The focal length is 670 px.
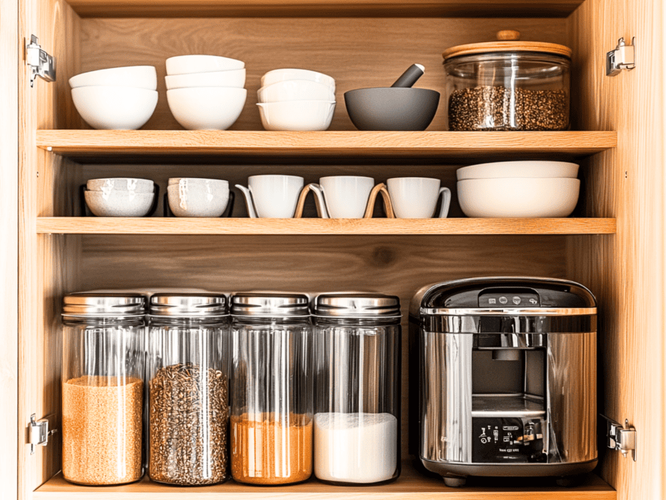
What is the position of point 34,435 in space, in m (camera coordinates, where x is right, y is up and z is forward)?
(-0.51, -0.32, 1.16)

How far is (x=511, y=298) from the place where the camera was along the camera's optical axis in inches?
46.5

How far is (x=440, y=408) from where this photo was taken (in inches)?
46.2

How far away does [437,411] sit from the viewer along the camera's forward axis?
1175 millimetres

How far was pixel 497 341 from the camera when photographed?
1169mm

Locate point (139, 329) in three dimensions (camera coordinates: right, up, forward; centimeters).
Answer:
(-36, -15, 126)

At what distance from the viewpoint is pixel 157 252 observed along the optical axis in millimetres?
1485

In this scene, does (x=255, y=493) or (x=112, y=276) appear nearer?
(x=255, y=493)

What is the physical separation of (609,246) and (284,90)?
66cm

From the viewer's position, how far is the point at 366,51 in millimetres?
1492

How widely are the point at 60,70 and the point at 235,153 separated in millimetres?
398

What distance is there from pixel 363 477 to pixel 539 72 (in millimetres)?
809

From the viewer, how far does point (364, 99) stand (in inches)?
49.0

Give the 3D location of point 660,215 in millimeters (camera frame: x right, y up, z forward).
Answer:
(510, 54, 1045)

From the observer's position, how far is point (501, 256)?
149 centimetres

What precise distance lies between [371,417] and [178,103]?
2.21ft

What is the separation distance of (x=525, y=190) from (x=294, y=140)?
43cm

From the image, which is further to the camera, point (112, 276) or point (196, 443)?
point (112, 276)

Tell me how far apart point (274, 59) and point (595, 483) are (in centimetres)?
108

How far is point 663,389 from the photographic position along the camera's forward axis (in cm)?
104
